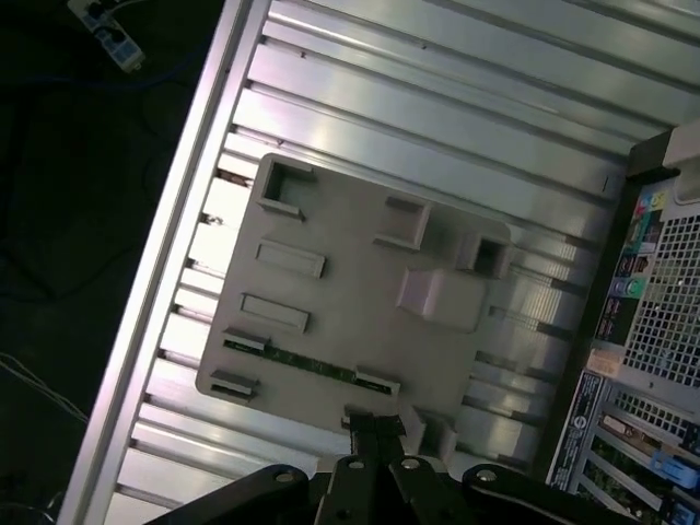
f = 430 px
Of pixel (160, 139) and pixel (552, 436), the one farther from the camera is pixel (160, 139).
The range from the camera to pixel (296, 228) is 14.0 in.
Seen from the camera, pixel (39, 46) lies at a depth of 45.1 in.
